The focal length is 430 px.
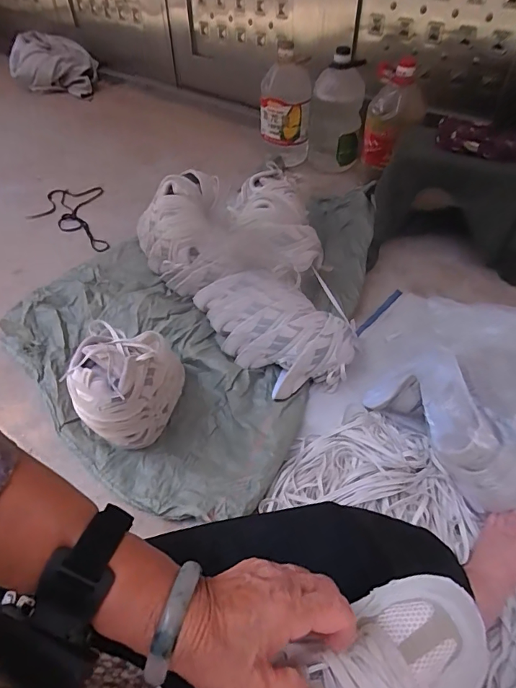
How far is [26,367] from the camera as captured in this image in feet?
3.140

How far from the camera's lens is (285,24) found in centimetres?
155.7

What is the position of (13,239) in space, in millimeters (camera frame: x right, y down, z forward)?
(-753, -323, 1335)

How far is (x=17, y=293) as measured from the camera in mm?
1141

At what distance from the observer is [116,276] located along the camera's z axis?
1109 mm

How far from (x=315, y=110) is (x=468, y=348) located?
1013mm

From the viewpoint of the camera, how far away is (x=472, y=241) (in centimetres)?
111.5

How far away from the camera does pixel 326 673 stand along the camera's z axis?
0.296 meters

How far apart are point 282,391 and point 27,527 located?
2.083ft

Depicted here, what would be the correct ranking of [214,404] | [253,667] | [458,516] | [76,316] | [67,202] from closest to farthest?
[253,667], [458,516], [214,404], [76,316], [67,202]

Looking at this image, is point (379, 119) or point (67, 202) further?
point (67, 202)

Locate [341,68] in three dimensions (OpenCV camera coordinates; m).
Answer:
(0.245, -0.803, 1.268)

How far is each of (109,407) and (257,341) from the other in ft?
1.087

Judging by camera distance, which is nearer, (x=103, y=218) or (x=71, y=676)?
(x=71, y=676)

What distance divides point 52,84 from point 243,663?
2349mm

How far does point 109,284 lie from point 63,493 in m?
0.865

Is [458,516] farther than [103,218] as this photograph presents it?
No

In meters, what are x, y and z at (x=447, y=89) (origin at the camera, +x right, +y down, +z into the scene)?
(0.559, -0.750, 1.277)

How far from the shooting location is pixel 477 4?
1.159 metres

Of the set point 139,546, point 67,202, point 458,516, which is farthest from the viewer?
point 67,202

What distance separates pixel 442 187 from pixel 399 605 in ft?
3.332

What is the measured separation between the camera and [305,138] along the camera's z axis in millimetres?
1425

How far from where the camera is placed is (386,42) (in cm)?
133.8
